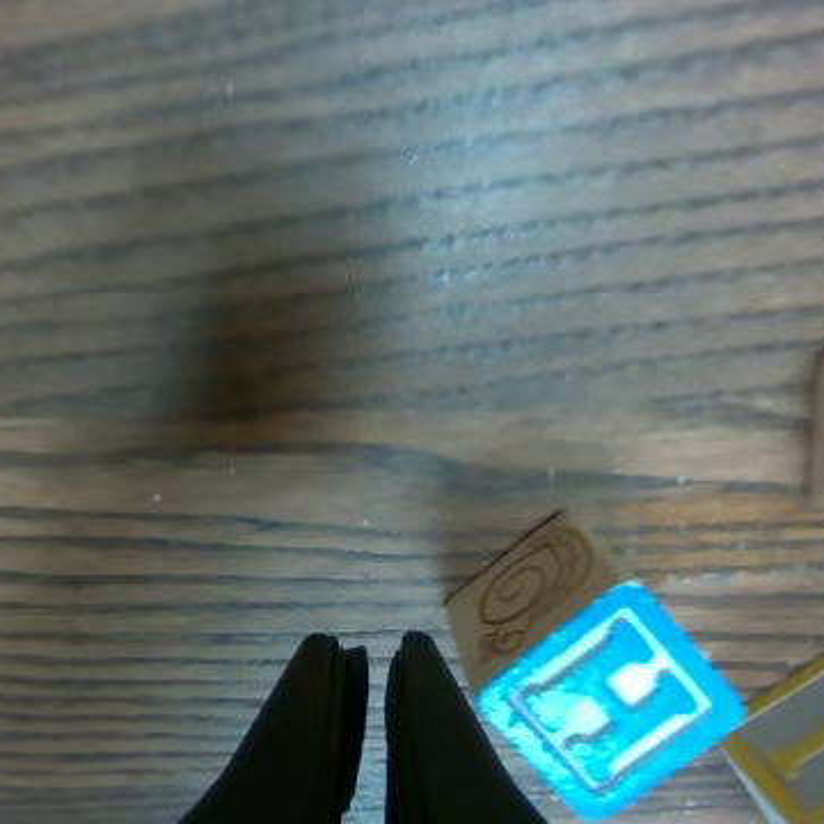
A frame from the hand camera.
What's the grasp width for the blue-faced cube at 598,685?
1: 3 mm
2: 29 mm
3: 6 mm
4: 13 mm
2
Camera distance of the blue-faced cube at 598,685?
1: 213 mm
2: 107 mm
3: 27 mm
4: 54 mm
2
